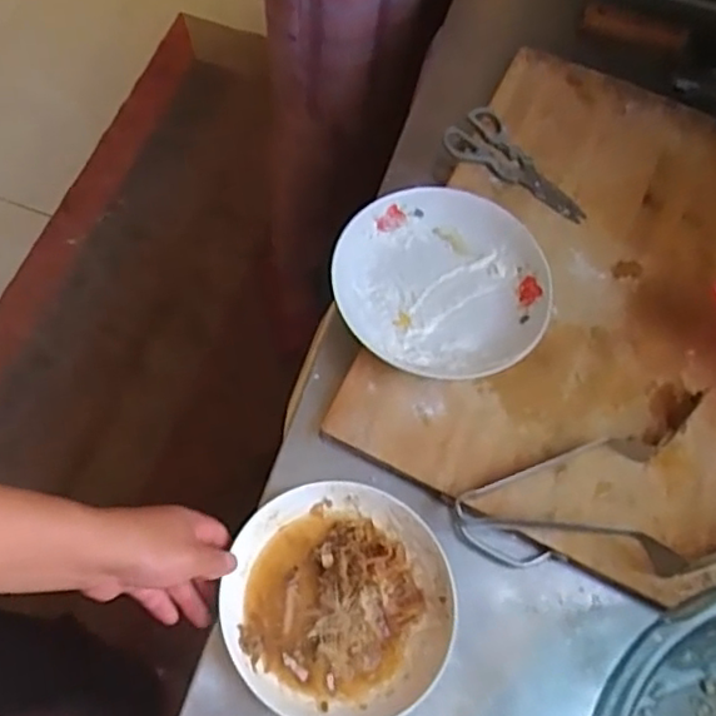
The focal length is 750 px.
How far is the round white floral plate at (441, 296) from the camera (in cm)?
67.5
